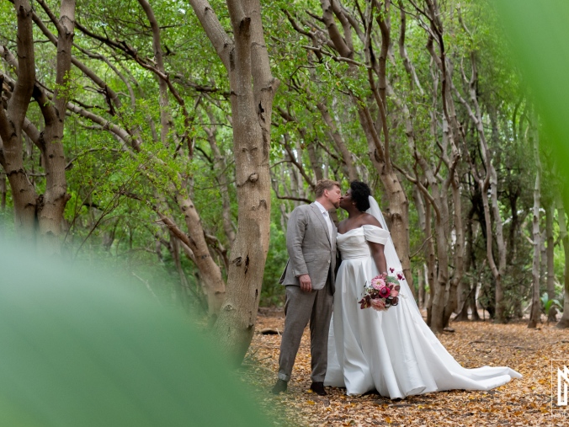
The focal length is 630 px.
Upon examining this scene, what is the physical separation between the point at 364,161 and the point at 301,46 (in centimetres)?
488

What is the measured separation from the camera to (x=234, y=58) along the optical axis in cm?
601

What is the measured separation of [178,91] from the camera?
38.6 feet

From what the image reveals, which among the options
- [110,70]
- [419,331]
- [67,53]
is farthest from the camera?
[110,70]

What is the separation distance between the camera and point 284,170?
2345 centimetres

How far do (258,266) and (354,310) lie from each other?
43.5 inches

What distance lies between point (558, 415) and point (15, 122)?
6.48 meters

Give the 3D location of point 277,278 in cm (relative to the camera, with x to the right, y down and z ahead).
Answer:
(-26, 233, 2268)

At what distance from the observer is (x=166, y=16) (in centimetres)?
1066

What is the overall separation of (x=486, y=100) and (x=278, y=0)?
29.4 ft

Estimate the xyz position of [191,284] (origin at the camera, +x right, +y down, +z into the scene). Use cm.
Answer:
(-338, 257, 2295)

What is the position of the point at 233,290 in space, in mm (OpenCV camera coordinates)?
(-484, 728, 6001)

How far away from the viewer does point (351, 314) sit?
6.39 metres

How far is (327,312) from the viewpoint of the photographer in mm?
5986

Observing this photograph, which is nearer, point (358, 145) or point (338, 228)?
point (338, 228)

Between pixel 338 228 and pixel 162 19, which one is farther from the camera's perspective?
pixel 162 19

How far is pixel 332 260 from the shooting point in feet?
19.6

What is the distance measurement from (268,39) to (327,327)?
4756mm

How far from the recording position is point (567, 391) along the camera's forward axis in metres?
6.34

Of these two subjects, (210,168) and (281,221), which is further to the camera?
(281,221)

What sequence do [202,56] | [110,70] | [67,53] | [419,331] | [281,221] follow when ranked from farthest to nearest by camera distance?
[281,221]
[110,70]
[202,56]
[67,53]
[419,331]

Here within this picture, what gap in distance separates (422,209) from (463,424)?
1295 centimetres

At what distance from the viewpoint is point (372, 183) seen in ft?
51.5
